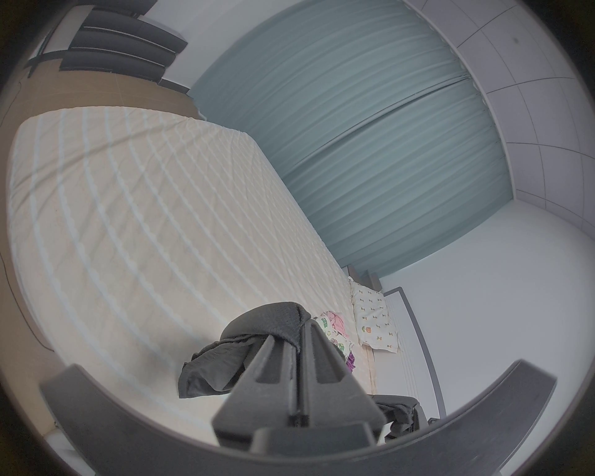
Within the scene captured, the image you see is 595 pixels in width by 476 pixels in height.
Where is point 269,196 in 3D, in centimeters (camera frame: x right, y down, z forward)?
(-16.6, -24.9, 93.6)

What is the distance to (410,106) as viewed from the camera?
41.43 inches

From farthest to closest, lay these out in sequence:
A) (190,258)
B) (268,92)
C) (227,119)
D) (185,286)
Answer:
(227,119), (268,92), (190,258), (185,286)

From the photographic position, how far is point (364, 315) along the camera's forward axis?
115.8 cm

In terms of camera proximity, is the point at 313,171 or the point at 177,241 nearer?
the point at 177,241

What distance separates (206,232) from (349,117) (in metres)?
1.56

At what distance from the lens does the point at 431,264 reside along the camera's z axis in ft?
4.77

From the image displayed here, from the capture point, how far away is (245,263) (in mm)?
519

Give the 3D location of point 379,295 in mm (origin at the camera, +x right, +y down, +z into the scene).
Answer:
(844, 591, 1482)

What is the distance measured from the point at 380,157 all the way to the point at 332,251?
3.638ft

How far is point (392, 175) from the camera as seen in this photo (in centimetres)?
136.5

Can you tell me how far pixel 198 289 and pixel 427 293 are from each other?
1779mm

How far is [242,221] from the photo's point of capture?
611mm

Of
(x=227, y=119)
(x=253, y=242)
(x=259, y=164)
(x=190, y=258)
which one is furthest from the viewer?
(x=227, y=119)

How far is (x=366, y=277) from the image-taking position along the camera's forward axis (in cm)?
184.7

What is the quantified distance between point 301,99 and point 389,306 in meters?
2.19

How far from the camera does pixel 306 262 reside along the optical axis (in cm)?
93.8

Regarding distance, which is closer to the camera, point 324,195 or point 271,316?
point 271,316

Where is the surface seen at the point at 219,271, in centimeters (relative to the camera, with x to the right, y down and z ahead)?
(-21.5, 9.2, 41.8)

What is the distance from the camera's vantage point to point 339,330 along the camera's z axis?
26.97 inches

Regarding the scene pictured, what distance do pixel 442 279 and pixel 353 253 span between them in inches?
39.13

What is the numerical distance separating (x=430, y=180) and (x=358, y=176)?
783mm

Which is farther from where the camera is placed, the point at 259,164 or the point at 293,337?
the point at 259,164
